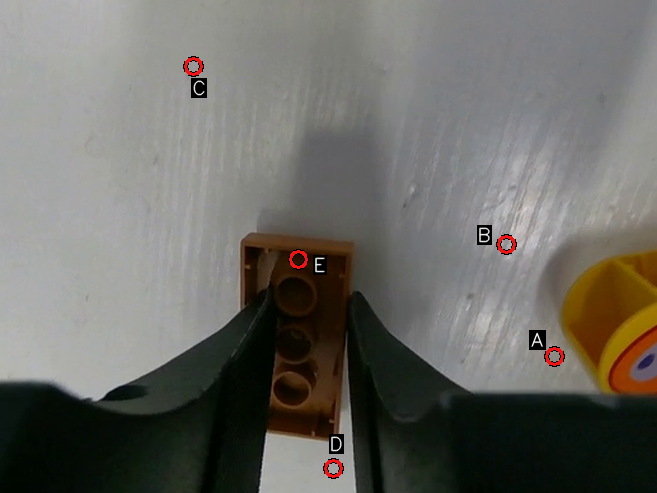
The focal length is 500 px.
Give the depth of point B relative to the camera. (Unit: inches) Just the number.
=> 5.6
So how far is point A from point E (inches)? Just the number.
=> 3.3
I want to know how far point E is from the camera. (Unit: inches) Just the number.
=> 5.6
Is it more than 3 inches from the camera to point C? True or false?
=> True
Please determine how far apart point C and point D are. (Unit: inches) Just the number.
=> 5.5
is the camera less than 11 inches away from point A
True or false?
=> True
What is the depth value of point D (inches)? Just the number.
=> 6.9
